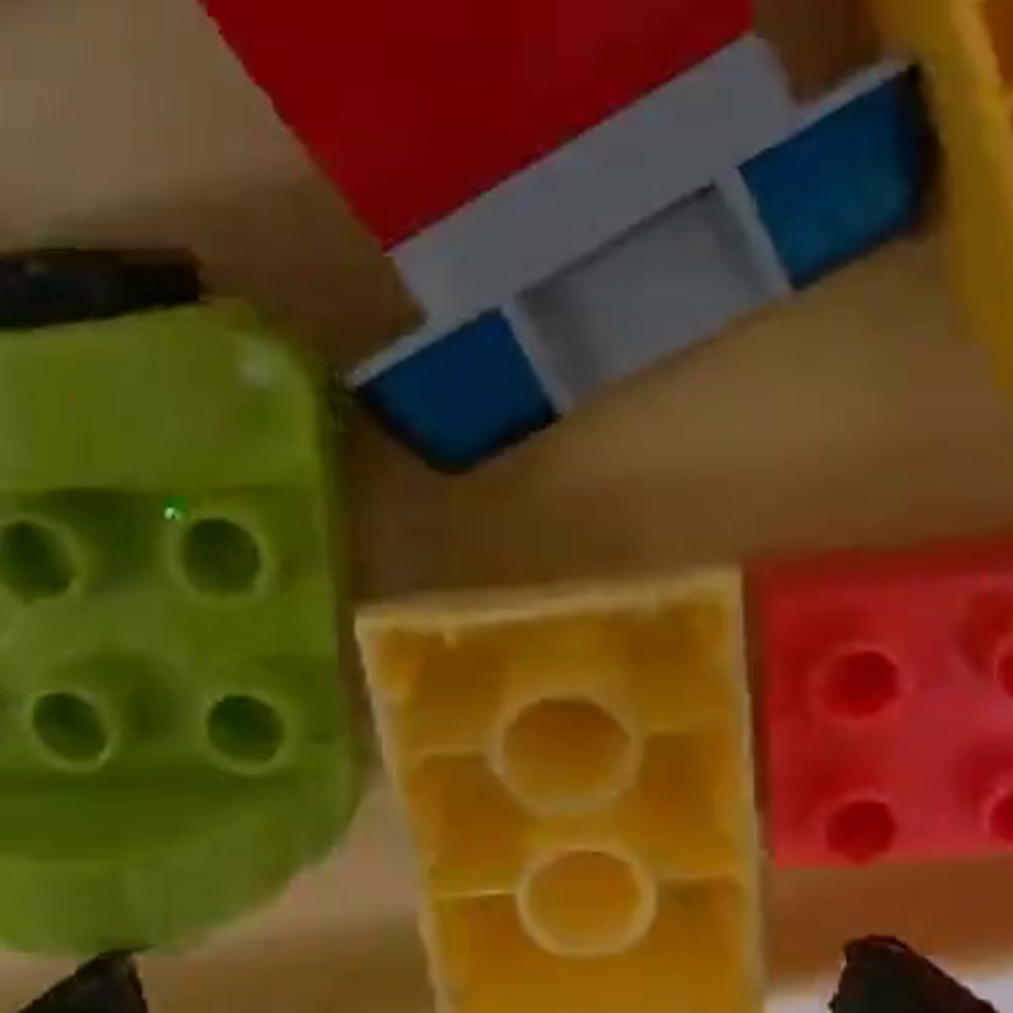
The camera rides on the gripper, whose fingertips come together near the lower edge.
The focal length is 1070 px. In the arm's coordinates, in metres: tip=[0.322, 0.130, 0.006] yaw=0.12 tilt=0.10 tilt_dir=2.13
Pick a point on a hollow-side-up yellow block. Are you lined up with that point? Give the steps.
Hollow-side-up yellow block: pixel (582, 825)
Going straight down, the gripper lands at: (502, 928)
Offset right in the picture ≈ 0.008 m
Offset up in the picture ≈ 0.013 m
Picture right, in the arm's axes = (cos(yaw), sin(yaw)) = (cos(0.12), sin(0.12)) = (0.993, 0.120)
Picture up, in the arm's axes = (-sin(yaw), cos(yaw)) = (-0.120, 0.993)
Move = offset right · picture right + offset up · picture up = 0.008 · (0.993, 0.120) + 0.013 · (-0.120, 0.993) = (0.006, 0.014) m
Goal = tip + move = (0.322, 0.130) + (0.006, 0.014) = (0.328, 0.144) m
Length of the move = √(0.006² + 0.014²) = 0.015 m
Lined up (within 0.02 m)? 0.015 < 0.02, so yes
